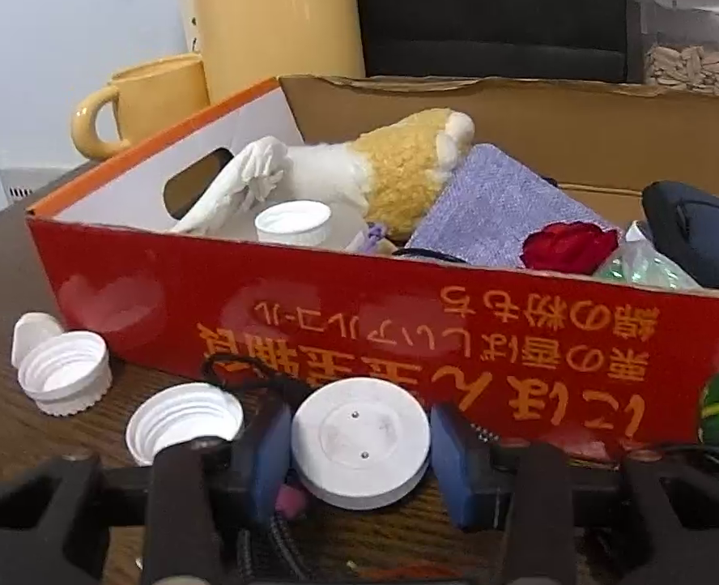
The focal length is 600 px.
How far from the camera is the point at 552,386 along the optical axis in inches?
6.53

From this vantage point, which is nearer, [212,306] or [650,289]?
[650,289]

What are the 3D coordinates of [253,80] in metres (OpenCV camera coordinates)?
(-0.085, -0.168, 0.455)

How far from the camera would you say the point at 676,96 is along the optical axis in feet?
0.987

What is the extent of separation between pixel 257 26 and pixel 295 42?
0.032m

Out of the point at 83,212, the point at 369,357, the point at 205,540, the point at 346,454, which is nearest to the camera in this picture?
the point at 205,540

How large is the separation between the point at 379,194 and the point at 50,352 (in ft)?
0.556

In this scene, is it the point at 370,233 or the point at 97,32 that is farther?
the point at 97,32

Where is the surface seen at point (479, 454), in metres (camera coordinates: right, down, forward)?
(0.020, 0.028, 0.099)

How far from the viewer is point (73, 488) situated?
76mm

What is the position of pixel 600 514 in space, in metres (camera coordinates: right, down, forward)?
(0.037, 0.035, 0.084)

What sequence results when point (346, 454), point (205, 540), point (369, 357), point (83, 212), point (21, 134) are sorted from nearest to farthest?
point (205, 540) → point (346, 454) → point (369, 357) → point (83, 212) → point (21, 134)

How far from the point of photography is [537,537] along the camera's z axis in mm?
68

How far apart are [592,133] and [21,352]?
12.97 inches

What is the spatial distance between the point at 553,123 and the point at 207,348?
24.5 cm

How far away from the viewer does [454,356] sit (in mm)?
174

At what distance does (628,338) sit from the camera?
147 mm

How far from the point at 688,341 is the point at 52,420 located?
0.758ft

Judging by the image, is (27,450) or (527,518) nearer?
(527,518)

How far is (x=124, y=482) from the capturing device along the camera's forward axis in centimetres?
8.6

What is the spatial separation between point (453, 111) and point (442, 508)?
0.859 feet

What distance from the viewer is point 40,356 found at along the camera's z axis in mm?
232

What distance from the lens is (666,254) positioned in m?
0.195
